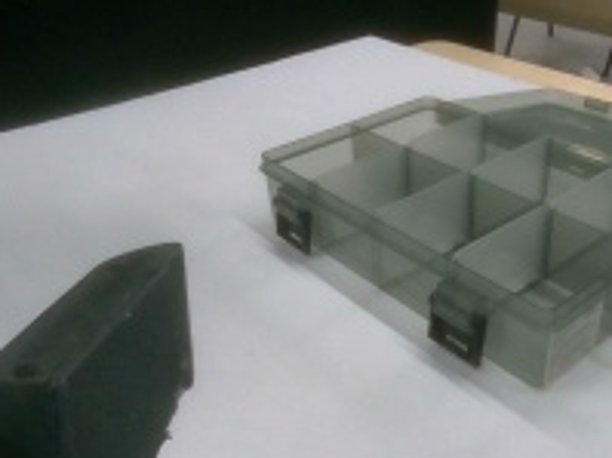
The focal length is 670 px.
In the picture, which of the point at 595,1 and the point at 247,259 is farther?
the point at 595,1

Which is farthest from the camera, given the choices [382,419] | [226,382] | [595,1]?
[595,1]

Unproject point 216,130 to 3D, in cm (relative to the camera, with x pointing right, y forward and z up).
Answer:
(-6.4, 50.5, 7.3)

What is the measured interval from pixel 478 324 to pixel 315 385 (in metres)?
0.070

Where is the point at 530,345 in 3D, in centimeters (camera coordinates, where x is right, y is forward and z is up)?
(8.4, 24.2, -4.4)

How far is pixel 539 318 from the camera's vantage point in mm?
231

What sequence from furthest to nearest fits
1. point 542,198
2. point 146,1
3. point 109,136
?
point 146,1 → point 109,136 → point 542,198

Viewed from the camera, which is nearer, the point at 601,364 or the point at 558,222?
the point at 601,364

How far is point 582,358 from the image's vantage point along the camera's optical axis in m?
0.263

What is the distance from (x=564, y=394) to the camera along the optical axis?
9.79 inches

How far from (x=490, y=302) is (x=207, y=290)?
0.145 meters

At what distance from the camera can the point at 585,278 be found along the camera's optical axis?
28.7 centimetres

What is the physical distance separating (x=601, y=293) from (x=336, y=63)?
1.416 feet

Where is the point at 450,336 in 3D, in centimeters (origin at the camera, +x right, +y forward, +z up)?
(6.0, 27.0, -4.4)

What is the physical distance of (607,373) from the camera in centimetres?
25.5

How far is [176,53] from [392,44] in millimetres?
605

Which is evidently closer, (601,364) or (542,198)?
(601,364)

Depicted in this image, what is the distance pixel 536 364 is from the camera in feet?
0.798

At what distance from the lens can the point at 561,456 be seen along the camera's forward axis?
0.736 feet

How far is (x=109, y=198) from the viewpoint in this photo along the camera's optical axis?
1.403 ft

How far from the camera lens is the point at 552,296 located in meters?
0.298

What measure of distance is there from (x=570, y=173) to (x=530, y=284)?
86mm

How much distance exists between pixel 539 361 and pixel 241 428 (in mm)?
114
